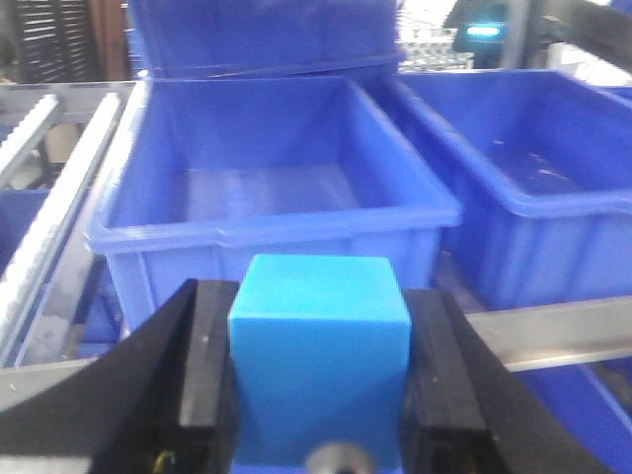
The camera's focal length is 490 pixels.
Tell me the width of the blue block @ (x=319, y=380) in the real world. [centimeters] approx. 3 cm
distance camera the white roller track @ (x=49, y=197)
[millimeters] approx. 799 mm
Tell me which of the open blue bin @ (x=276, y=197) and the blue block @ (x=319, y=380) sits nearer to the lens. the blue block
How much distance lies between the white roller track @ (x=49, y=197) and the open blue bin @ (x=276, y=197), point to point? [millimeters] approx. 365 mm
